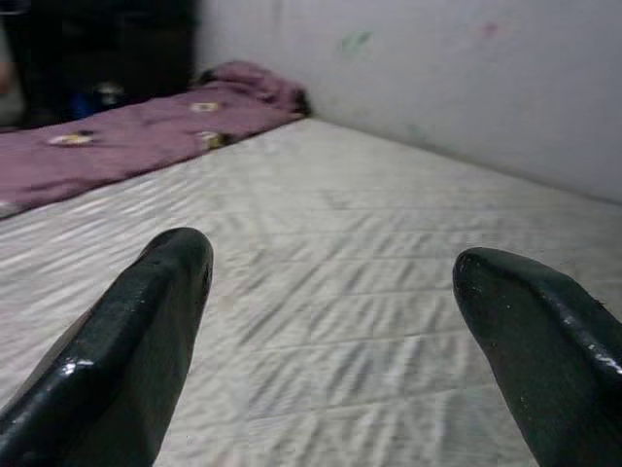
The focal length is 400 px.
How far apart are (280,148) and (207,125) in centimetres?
23.1

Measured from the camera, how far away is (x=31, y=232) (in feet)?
2.297

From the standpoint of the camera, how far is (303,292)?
0.644 meters

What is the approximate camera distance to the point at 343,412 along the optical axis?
0.471m

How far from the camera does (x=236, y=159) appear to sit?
1073mm

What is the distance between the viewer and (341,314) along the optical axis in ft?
2.005

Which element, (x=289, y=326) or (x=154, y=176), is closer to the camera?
(x=289, y=326)

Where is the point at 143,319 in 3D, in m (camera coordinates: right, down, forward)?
(-0.027, 0.014, 0.063)

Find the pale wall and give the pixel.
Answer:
[437,68]

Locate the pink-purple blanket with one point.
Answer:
[118,126]

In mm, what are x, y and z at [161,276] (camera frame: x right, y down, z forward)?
(-28, 8, 73)

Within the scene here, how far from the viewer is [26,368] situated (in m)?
0.468

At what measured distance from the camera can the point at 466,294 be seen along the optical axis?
0.098 metres

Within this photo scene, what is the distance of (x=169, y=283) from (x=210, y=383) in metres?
0.454

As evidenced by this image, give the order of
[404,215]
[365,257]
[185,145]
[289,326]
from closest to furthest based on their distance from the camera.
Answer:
[289,326] < [365,257] < [404,215] < [185,145]

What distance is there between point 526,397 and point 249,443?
41.5 centimetres

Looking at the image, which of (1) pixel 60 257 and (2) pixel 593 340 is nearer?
(2) pixel 593 340

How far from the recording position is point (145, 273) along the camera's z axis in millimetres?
73

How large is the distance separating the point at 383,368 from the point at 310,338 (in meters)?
0.108
